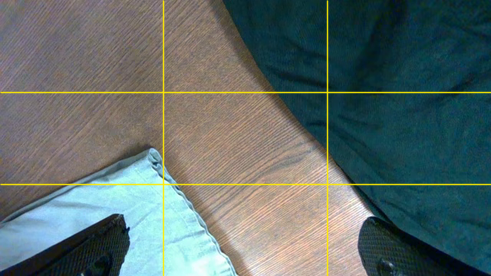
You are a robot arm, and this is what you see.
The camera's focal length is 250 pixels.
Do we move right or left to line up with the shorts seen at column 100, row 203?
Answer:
left
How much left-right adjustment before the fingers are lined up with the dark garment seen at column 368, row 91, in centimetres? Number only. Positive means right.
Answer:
12.1
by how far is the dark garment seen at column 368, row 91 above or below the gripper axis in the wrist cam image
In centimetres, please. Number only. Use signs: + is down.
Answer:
-1.1
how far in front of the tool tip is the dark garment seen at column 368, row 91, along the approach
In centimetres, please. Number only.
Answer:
16.6
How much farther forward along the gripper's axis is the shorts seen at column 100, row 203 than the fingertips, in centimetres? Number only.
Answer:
16.9
